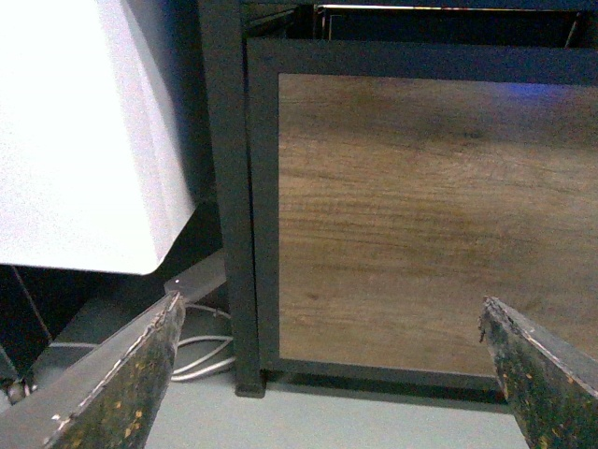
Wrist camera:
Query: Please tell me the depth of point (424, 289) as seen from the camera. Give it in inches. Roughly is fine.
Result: The z-distance from the camera to point (424, 289) is 17 in.
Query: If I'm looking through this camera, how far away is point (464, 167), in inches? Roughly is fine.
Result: The camera sees point (464, 167) at a depth of 14 in.
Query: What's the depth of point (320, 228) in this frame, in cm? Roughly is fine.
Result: In camera coordinates, point (320, 228) has a depth of 40 cm.
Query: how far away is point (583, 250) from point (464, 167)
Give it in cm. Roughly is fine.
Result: Taking depth into account, point (464, 167) and point (583, 250) are 17 cm apart.
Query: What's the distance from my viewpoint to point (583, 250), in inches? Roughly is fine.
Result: Point (583, 250) lies at roughly 15 in from the camera.
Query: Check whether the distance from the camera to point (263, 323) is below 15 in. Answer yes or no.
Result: no
